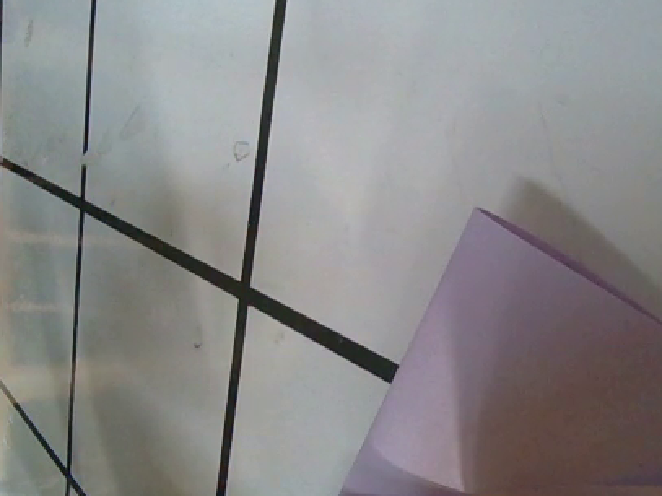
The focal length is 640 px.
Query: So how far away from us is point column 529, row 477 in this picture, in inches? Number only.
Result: 3
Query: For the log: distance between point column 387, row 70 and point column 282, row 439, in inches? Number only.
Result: 3
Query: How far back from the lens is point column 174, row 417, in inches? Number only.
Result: 7
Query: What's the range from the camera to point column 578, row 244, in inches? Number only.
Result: 3
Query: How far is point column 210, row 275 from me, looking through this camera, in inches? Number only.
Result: 6
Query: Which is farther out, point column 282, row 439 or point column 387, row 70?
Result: point column 282, row 439
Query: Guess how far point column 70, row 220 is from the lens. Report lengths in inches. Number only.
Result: 9
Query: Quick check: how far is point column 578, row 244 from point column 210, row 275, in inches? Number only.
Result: 4
